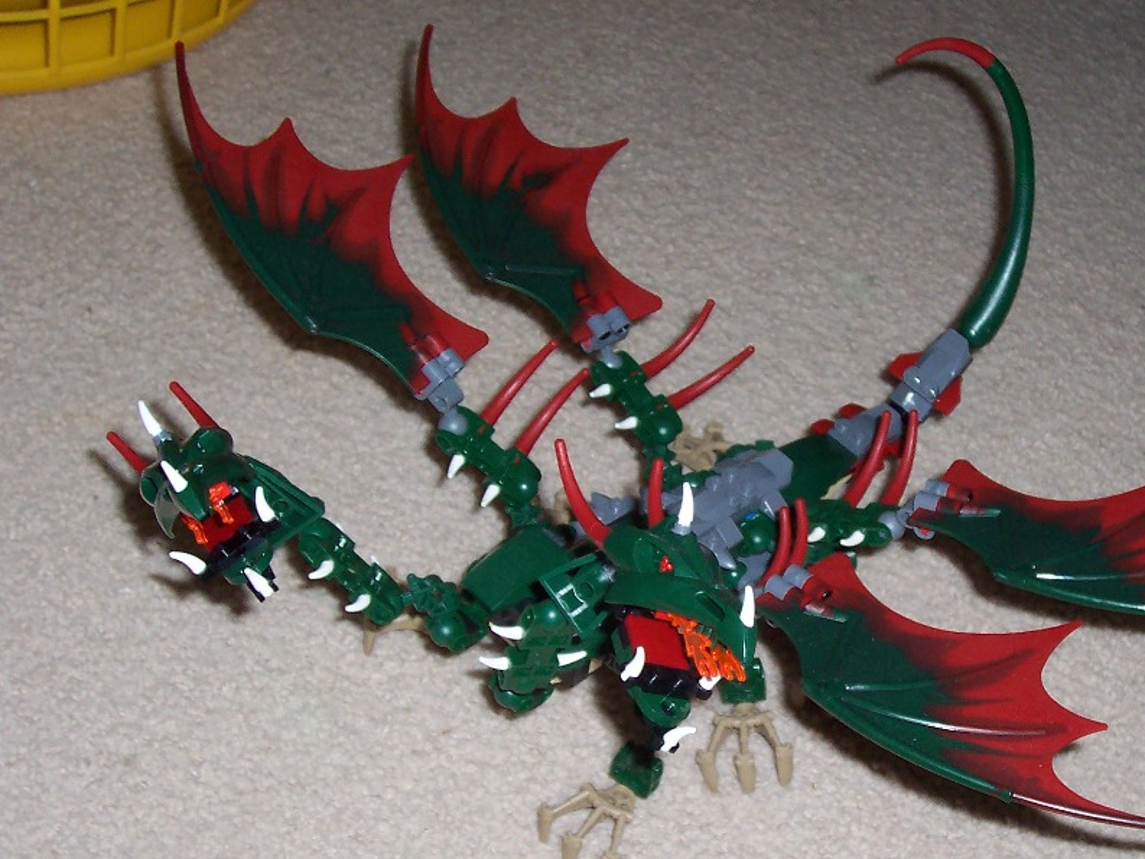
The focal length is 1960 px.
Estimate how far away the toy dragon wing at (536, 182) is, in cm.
71.2
